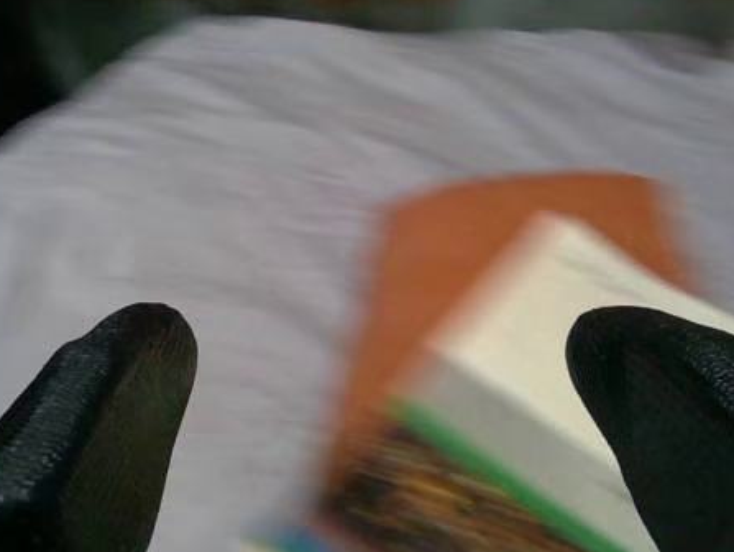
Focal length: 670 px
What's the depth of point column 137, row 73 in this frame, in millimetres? 952 millimetres.
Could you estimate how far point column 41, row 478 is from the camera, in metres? 0.059 metres.
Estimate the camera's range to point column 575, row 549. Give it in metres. 0.222 metres.
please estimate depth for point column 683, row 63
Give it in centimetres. 83.8 centimetres.
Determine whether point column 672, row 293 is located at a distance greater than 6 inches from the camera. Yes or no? Yes.
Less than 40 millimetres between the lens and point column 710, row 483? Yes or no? No.
